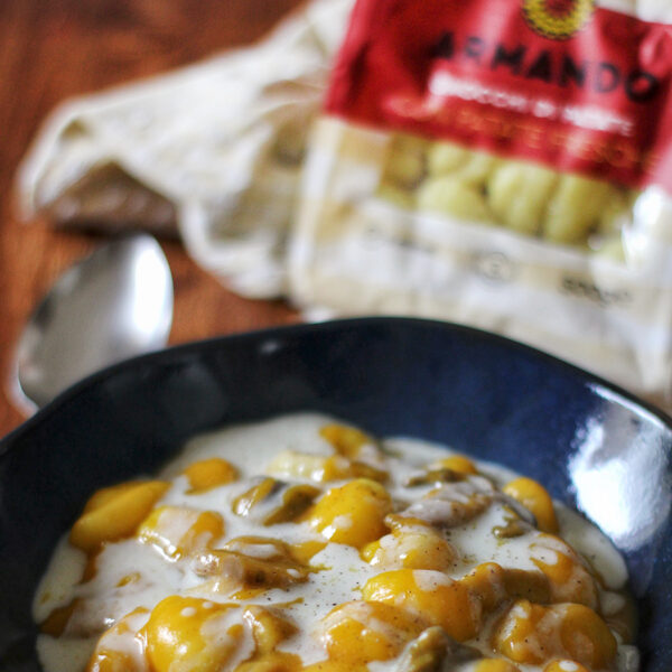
When you look at this picture and think about how far things are from the camera, which would you say is nearer, the mushroom slice @ [250, 566] or the metal spoon?
The mushroom slice
Camera distance of pixel [3, 156] (inches)?
20.4 inches
Tell me the distance from the viewpoint to pixel [549, 193]. (in inches)
17.2 inches
How far off is pixel [549, 193] from the mushroom slice @ [250, 566] (inches)?
6.6 inches
